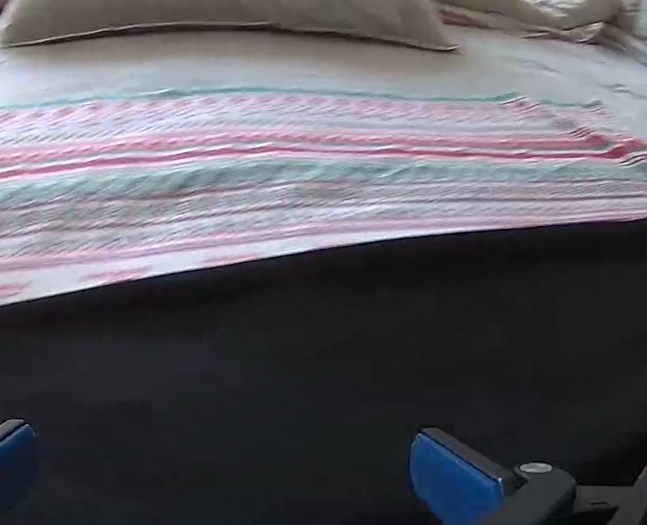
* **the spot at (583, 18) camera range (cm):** 101
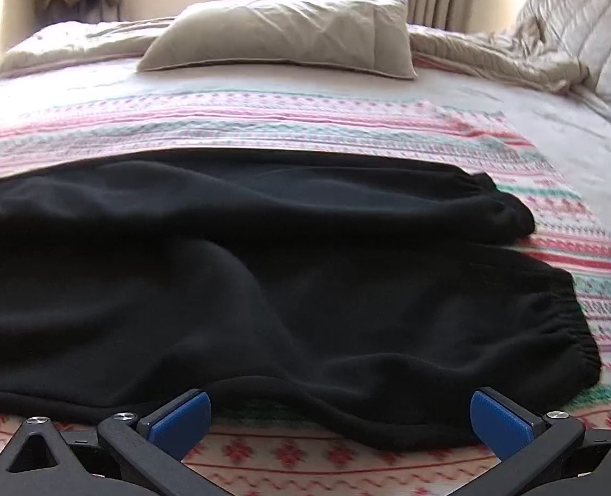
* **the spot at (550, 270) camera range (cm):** 29
